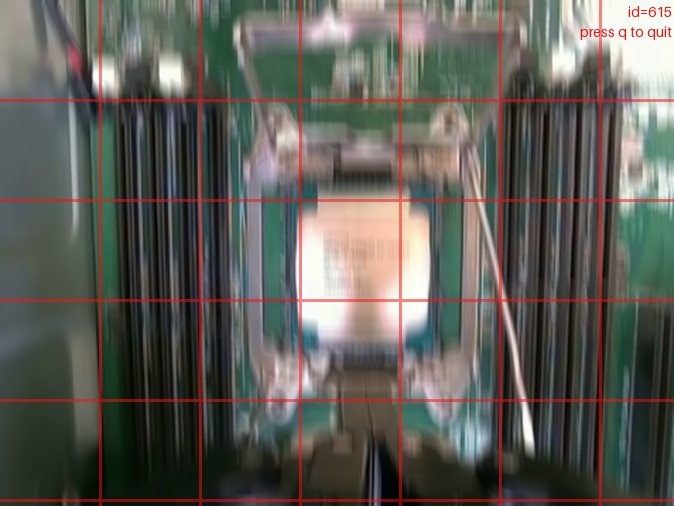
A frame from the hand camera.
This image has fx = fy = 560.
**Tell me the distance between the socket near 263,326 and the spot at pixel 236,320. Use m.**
about 0.010 m

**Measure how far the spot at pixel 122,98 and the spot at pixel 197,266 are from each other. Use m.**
about 0.059 m

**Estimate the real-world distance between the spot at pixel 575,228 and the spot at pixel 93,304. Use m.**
about 0.165 m

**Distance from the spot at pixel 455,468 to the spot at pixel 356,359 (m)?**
about 0.083 m

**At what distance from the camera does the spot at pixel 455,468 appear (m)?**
about 0.103 m

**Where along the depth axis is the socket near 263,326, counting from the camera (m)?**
about 0.188 m

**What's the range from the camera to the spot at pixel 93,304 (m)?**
about 0.193 m

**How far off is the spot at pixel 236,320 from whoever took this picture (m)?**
about 0.190 m

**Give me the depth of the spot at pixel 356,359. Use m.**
about 0.185 m

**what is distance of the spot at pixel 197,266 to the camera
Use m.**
about 0.187 m

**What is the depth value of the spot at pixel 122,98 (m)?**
about 0.171 m

